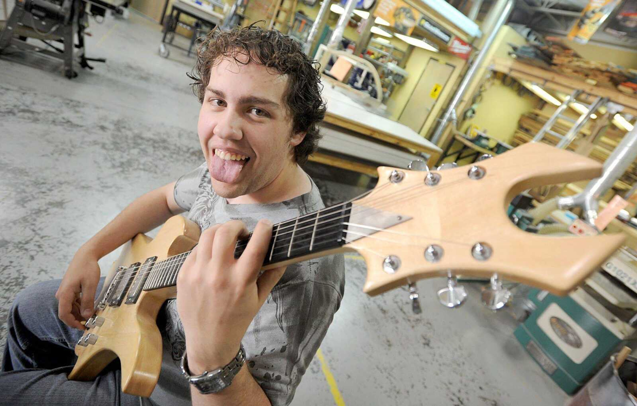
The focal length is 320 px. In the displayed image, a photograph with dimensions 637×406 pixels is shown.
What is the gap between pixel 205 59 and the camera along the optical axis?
3.95 feet

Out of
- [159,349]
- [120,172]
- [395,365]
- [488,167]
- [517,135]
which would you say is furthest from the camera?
[517,135]

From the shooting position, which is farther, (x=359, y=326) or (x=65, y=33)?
(x=65, y=33)

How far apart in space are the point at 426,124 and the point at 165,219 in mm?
5733

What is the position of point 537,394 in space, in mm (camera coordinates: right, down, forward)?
(1567, 1373, 2326)

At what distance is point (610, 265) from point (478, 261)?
7.96ft

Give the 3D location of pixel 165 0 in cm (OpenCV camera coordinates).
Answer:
(-496, -657, 1055)

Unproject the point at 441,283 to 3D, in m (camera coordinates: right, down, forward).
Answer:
(1.21, 0.79, 3.21)

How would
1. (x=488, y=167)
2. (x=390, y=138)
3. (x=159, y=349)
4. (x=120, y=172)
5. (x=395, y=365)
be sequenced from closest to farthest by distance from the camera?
(x=488, y=167), (x=159, y=349), (x=395, y=365), (x=120, y=172), (x=390, y=138)

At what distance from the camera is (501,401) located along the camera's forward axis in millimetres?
2184

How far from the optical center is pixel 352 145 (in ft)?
11.4

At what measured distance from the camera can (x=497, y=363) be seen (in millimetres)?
2494

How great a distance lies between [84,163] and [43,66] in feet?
7.65

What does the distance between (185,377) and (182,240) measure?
1.40 feet

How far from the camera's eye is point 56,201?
2.23 meters

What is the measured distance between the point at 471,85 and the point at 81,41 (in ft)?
18.8

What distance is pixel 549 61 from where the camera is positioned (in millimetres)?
3715

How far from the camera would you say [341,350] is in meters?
2.13

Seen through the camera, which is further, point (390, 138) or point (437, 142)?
point (437, 142)

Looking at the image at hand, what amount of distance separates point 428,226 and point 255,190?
622 mm

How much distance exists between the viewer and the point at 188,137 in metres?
3.89

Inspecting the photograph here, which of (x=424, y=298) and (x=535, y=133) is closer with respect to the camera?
(x=424, y=298)

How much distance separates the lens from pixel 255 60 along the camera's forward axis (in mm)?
1008
